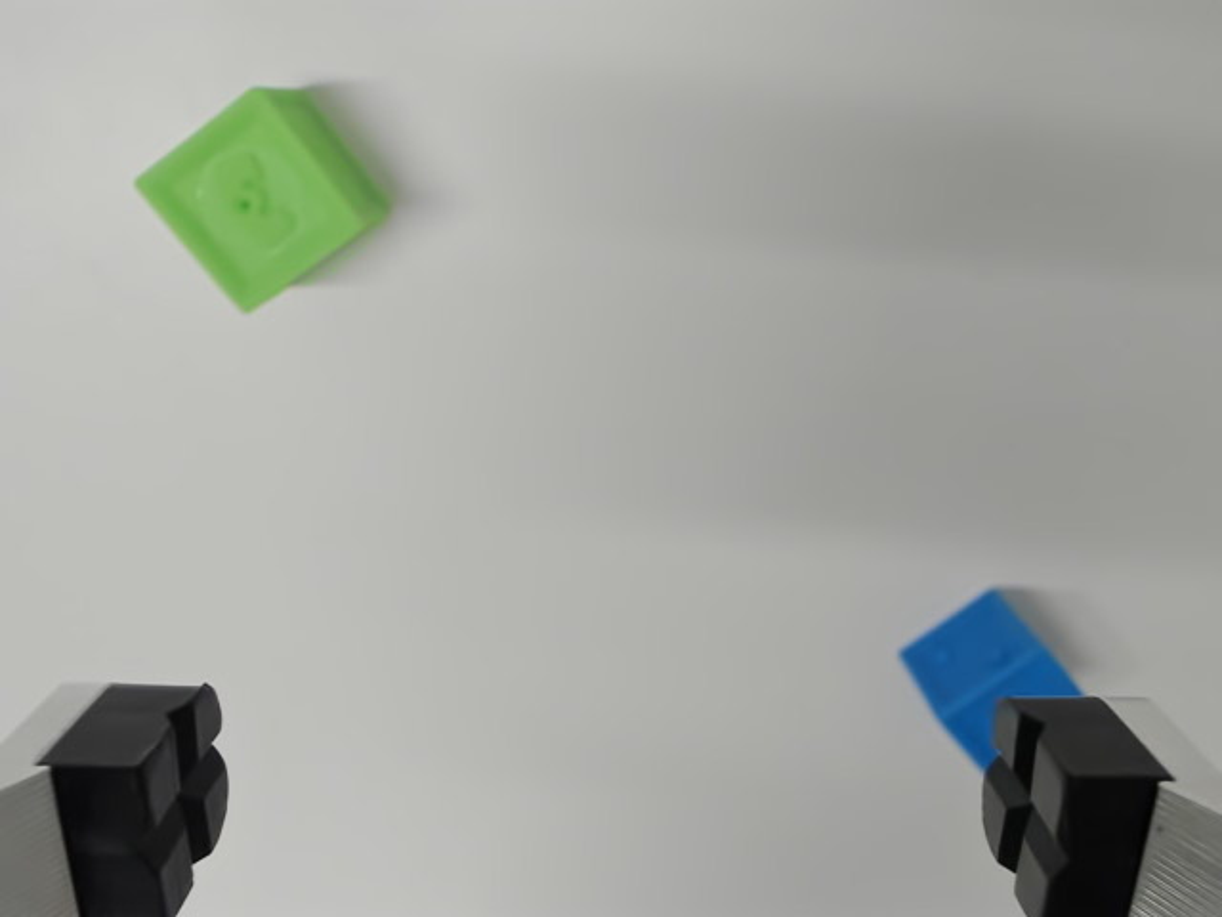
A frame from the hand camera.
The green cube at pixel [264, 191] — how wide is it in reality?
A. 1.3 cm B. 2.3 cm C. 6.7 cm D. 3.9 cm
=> C. 6.7 cm
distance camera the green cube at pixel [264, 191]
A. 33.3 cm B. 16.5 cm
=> A. 33.3 cm
